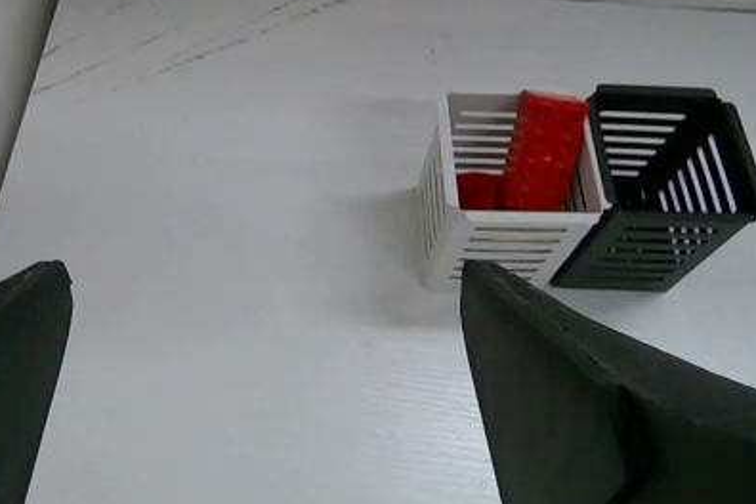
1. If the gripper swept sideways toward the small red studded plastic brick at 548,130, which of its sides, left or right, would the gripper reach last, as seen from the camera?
Right.
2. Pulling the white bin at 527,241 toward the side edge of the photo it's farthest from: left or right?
Left.
